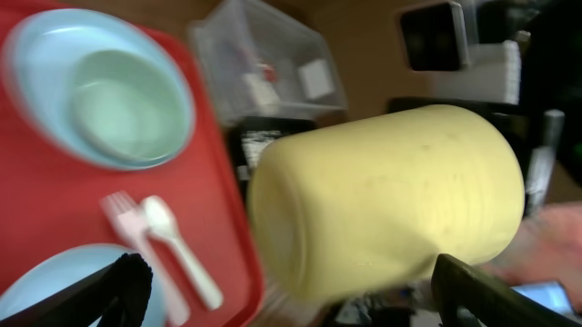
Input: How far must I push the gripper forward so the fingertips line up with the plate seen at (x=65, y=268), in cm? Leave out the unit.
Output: 11
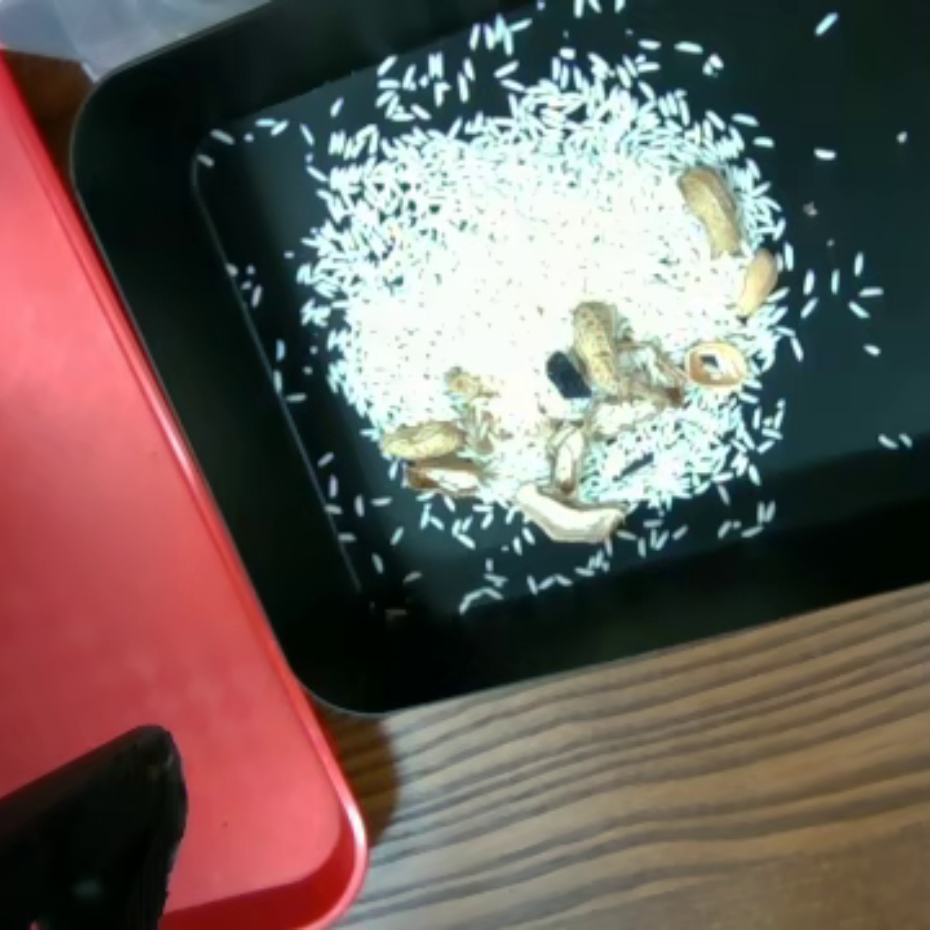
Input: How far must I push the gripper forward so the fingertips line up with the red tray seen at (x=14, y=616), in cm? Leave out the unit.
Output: 17
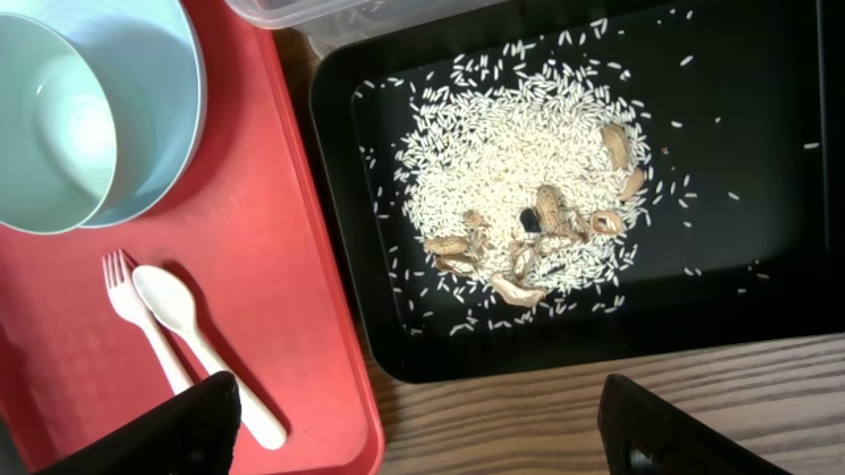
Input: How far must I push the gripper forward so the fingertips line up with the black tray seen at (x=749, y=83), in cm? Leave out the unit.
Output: 16
